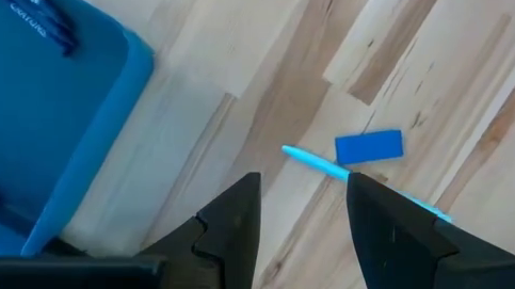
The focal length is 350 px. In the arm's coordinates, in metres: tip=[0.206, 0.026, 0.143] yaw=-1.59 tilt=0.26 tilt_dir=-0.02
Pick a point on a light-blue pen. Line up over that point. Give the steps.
Light-blue pen: at (295, 153)
Where the gripper would land: (292, 136)
Offset right in the picture ~ 0.002 m
Offset up in the picture ~ -0.013 m
Picture right, in the arm's axes = (cos(yaw), sin(yaw)) = (cos(-1.59), sin(-1.59)) = (-0.019, -1.000)
Picture up, in the arm's axes = (-sin(yaw), cos(yaw)) = (1.000, -0.019)
Move = offset right * picture right + offset up * picture up = 0.002 * (-0.019, -1.000) + (-0.013) * (1.000, -0.019) = (-0.013, -0.002) m
New position = tip + move = (0.206, 0.026) + (-0.013, -0.002) = (0.193, 0.024) m
Length of the move = sqrt((-0.013)**2 + (-0.002)**2) = 0.013 m
Already lined up (within 0.02 m)? 0.013 < 0.02, so yes
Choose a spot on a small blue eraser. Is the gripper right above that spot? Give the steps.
Small blue eraser: at (376, 146)
Where the gripper would land: (292, 136)
Offset right in the picture ~ 0.065 m
Offset up in the picture ~ -0.009 m
Picture right, in the arm's axes = (cos(yaw), sin(yaw)) = (cos(-1.59), sin(-1.59)) = (-0.019, -1.000)
Picture up, in the arm's axes = (-sin(yaw), cos(yaw)) = (1.000, -0.019)
Move = offset right * picture right + offset up * picture up = 0.065 * (-0.019, -1.000) + (-0.009) * (1.000, -0.019) = (-0.010, -0.065) m
New position = tip + move = (0.206, 0.026) + (-0.010, -0.065) = (0.196, -0.039) m
Length of the move = sqrt((-0.010)**2 + (-0.065)**2) = 0.066 m
Lined up (within 0.02 m)? 0.066 >= 0.02, so no
